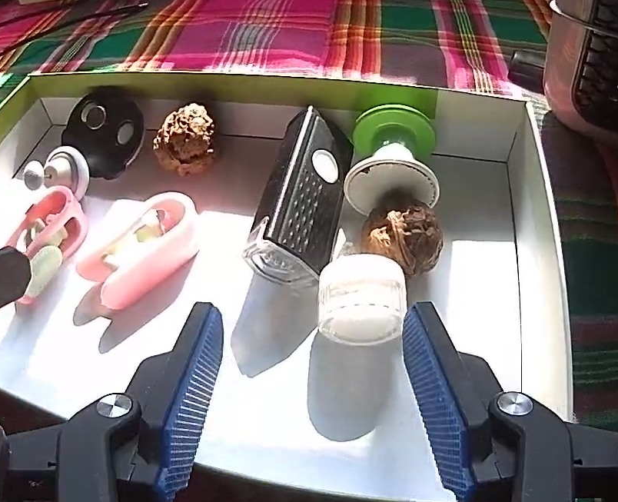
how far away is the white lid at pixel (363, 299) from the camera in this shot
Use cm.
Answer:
13.8 centimeters.
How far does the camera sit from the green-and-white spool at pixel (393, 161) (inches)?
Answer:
6.0 inches from the camera.
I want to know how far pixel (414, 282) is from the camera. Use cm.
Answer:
Estimated at 16.4 centimeters.
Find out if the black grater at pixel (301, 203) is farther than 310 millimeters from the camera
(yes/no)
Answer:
No.
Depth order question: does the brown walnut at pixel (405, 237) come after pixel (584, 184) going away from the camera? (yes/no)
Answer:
No.
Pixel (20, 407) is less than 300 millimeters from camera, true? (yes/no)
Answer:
Yes.
